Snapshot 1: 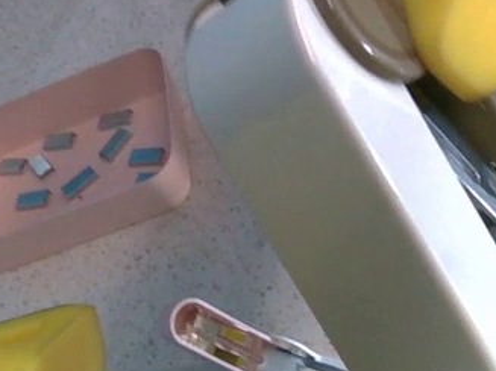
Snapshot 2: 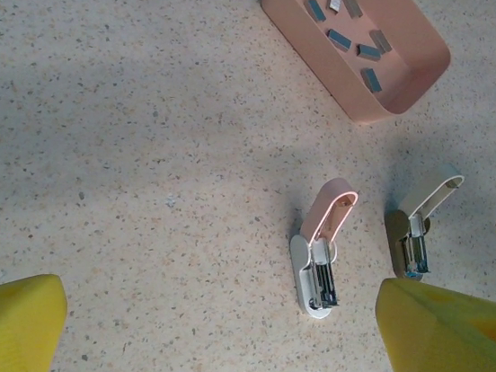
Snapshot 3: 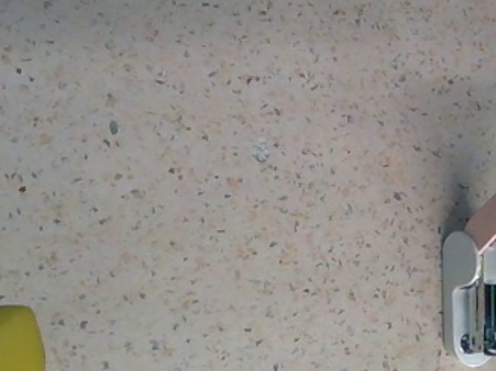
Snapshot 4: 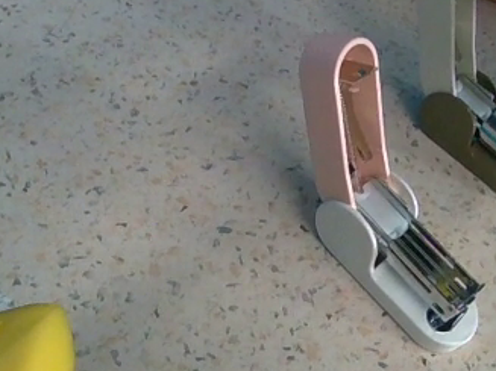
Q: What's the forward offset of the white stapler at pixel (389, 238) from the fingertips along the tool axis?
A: 92 mm along the approach axis.
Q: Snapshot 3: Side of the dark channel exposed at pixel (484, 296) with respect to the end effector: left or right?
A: Pretty sure it's right.
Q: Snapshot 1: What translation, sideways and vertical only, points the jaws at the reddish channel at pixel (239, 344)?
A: About 30 mm left and 157 mm down.
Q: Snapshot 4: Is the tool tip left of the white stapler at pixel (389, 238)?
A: Yes
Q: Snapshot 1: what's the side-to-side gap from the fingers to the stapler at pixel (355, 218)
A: 7 mm right, more or less.
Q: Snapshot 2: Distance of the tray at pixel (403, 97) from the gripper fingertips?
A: Distance is 337 mm.
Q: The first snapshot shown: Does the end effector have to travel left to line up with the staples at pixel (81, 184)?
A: Yes
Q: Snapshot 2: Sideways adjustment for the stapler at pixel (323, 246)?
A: It's 81 mm right.
